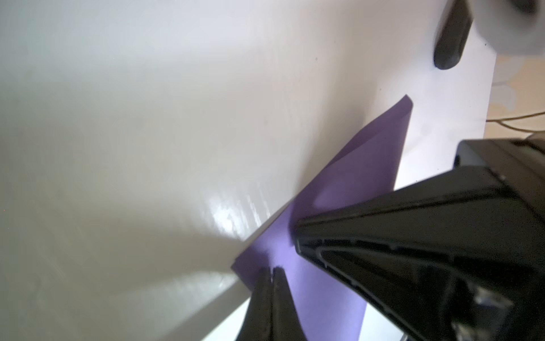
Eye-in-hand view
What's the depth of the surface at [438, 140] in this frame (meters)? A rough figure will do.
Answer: 0.22 m
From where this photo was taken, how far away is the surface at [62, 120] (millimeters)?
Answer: 48 mm
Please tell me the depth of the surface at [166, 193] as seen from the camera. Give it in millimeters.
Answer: 66 mm
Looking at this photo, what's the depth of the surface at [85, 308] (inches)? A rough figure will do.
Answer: 2 in
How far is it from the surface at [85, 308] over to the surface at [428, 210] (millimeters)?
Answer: 125 mm
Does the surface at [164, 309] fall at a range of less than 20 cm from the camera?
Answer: yes
